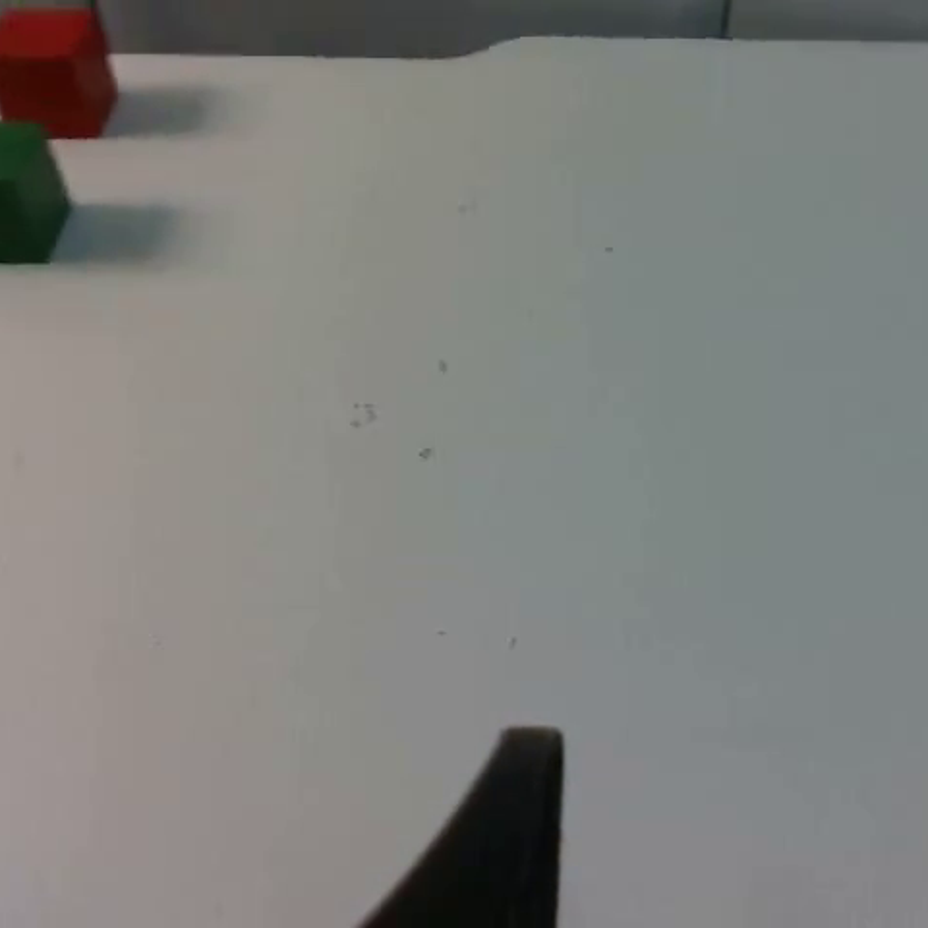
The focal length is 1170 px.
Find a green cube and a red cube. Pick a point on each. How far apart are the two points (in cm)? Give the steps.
Green cube: at (29, 194), depth ≈ 57.2 cm
Red cube: at (53, 57), depth ≈ 62.5 cm
Difference in the image plane ≈ 8.7 cm
Depth difference = 62.5 - 57.2 = 5.3 cm
Distance = √(difference in the image plane² + depth difference²) = √(8.7² + 5.3²) = 10.2 cm
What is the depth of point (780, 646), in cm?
45.2
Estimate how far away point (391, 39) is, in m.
0.794
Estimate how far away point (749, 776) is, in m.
0.417
